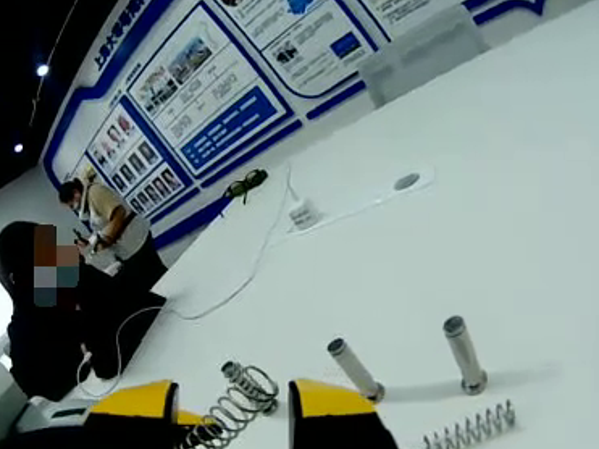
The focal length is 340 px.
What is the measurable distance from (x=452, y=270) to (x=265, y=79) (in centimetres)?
226.0

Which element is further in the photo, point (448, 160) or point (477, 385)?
point (448, 160)

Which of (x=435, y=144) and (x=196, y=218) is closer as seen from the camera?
(x=435, y=144)

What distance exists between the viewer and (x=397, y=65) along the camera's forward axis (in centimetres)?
94.0

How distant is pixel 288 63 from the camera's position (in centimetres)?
211.3

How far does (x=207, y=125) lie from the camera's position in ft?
8.556

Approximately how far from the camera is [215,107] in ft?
8.158

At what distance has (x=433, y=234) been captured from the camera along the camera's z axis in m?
0.322

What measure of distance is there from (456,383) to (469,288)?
3.23 inches

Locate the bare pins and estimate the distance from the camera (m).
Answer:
(351, 369), 0.192 m

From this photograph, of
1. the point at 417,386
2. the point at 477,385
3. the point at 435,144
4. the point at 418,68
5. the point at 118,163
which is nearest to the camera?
the point at 477,385

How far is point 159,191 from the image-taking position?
326.4cm

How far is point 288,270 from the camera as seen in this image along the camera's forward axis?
456 mm

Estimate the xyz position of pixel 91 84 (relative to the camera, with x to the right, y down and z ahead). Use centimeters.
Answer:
(-199.7, -141.2, 268.2)

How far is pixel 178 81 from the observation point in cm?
242.8

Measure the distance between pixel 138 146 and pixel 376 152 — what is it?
296.4 centimetres

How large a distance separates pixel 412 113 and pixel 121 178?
3420 millimetres

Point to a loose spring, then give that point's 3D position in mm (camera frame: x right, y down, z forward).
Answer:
[470, 432], at (98, 109, 141)

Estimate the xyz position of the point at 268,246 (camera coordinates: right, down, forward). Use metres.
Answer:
(-0.052, 0.037, 0.577)
